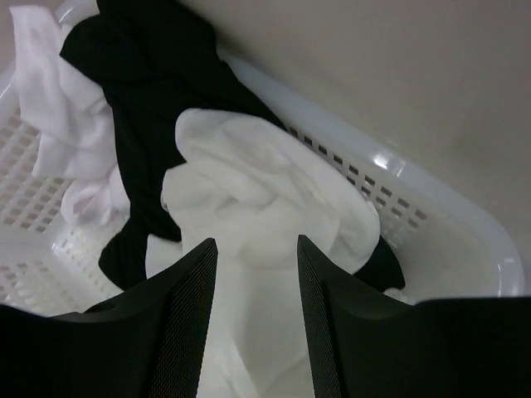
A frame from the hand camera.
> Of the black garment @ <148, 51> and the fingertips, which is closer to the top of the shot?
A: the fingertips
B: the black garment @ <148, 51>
B
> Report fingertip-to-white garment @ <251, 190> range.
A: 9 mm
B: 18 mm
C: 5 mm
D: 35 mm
D
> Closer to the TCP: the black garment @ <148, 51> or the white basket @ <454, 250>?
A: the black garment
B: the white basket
B
